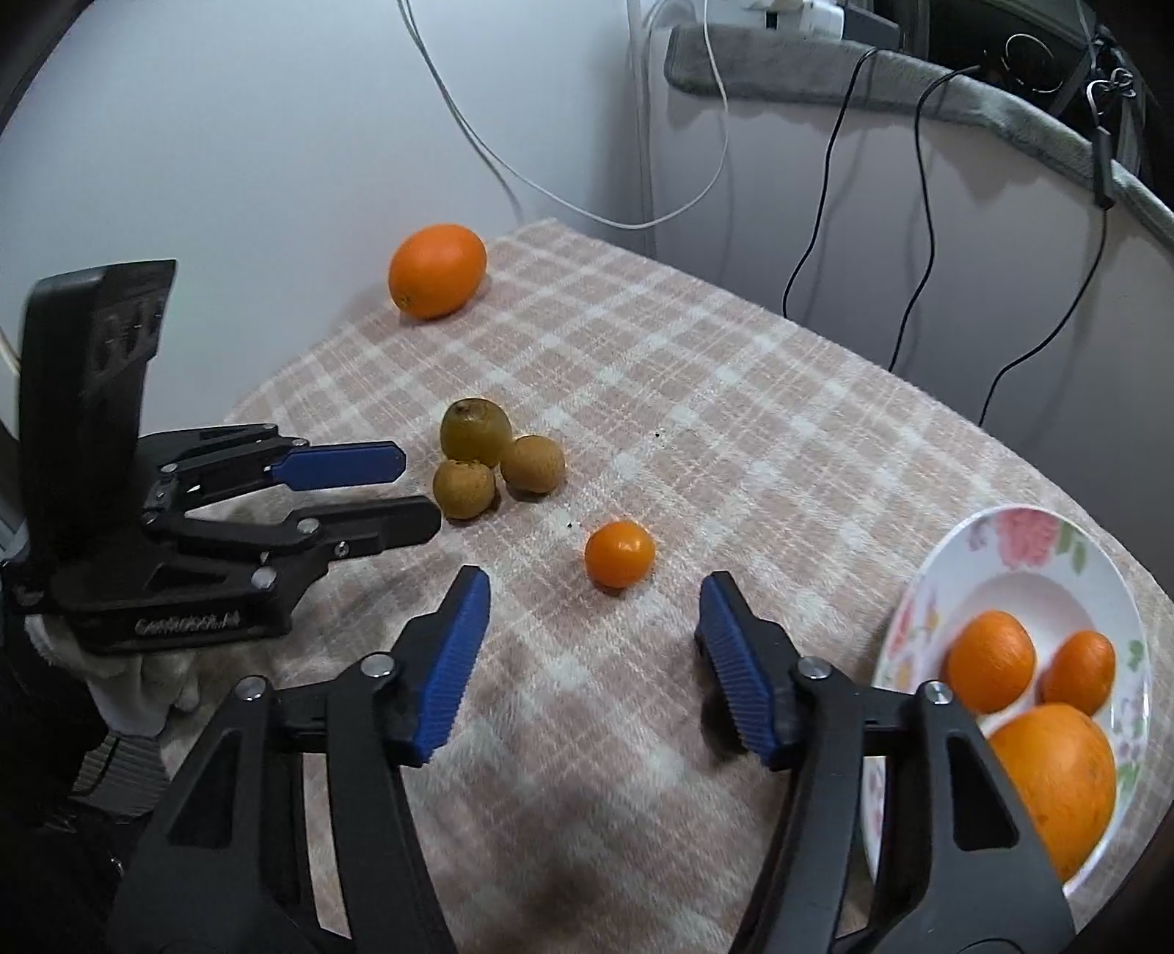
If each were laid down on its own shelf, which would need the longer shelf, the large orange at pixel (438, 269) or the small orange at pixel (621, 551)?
the large orange
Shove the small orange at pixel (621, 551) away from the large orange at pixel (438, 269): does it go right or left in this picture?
right
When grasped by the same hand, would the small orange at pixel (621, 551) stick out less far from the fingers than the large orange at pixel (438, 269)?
yes
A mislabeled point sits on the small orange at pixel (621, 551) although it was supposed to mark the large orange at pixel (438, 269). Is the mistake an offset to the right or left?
right
